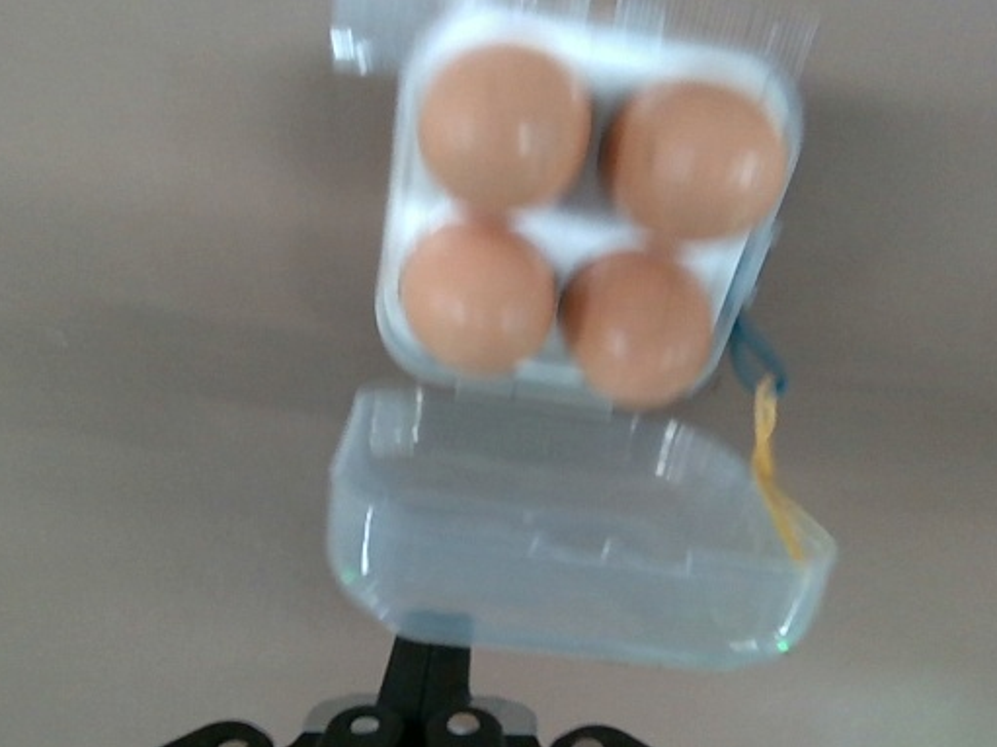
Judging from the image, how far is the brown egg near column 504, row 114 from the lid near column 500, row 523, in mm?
100 millimetres.
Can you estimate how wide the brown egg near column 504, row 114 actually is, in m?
0.041 metres.
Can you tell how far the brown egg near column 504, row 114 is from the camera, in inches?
7.0 inches.
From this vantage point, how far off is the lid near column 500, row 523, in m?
0.193 metres.
